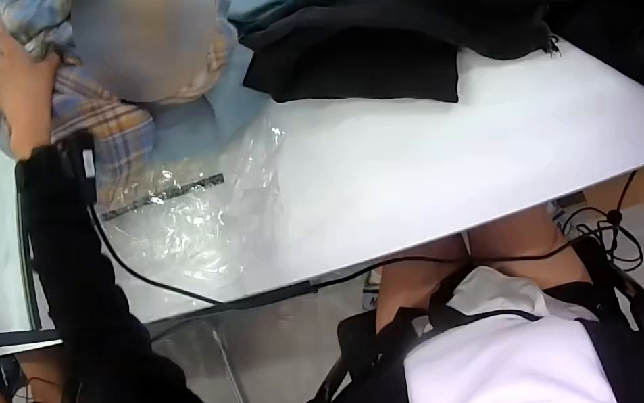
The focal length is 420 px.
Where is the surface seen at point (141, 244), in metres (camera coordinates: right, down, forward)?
(-0.231, 0.054, 0.493)

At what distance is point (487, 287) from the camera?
457mm

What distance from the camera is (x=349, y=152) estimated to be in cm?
40.7

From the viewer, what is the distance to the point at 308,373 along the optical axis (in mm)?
1086

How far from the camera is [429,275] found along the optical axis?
1.859 ft

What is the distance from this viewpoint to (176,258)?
0.473 metres

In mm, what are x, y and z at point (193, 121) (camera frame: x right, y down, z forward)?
(-143, -86, 437)

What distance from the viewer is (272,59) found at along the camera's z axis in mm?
368

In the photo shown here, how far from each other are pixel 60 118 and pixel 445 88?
14.95 inches

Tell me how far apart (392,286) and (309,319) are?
76.9 centimetres

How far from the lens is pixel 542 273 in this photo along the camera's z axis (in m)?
0.489

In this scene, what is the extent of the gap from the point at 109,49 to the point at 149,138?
0.110 m

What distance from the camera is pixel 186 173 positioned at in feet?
1.553

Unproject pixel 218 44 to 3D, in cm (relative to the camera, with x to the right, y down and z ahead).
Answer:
(-9.9, -14.2, 35.8)

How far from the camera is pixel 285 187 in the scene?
17.15 inches
